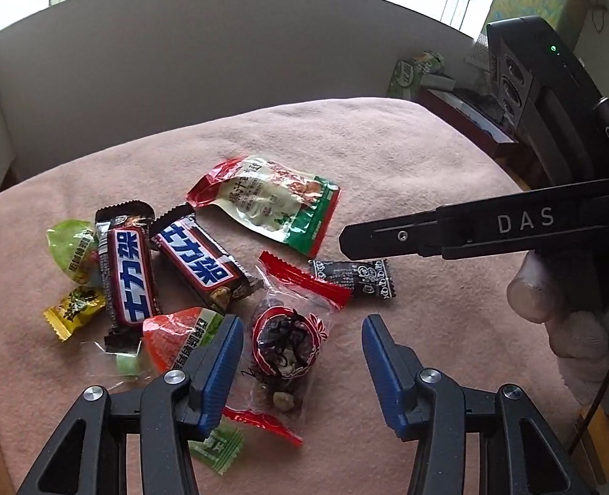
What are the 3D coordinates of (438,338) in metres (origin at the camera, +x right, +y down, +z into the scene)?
(0.084, 0.057, 0.162)

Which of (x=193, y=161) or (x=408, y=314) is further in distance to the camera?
(x=193, y=161)

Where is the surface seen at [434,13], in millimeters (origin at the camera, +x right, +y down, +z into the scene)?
(917, -1637, 1374)

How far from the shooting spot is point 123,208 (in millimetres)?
148

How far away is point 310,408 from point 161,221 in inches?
5.31

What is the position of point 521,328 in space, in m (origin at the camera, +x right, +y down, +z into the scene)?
(0.169, 0.063, 0.172)

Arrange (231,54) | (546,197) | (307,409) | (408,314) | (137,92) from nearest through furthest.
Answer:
(546,197) < (307,409) < (408,314) < (137,92) < (231,54)

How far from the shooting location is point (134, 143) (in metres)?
0.227

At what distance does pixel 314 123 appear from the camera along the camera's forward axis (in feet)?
0.949

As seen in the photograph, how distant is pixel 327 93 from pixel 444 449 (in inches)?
33.91

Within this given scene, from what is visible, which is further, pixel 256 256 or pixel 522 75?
pixel 256 256

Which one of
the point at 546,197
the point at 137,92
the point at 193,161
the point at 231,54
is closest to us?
the point at 546,197

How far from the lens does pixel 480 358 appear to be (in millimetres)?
154

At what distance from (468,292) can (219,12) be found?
67.1 cm

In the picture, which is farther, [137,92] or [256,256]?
[137,92]

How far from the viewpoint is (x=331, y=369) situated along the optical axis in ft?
0.463

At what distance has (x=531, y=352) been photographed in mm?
159

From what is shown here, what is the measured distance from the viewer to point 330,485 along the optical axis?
10.2 centimetres

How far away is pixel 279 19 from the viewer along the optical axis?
52.4 centimetres

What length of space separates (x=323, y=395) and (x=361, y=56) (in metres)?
0.859

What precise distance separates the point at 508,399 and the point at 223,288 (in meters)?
0.129

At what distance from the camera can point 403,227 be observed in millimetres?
128
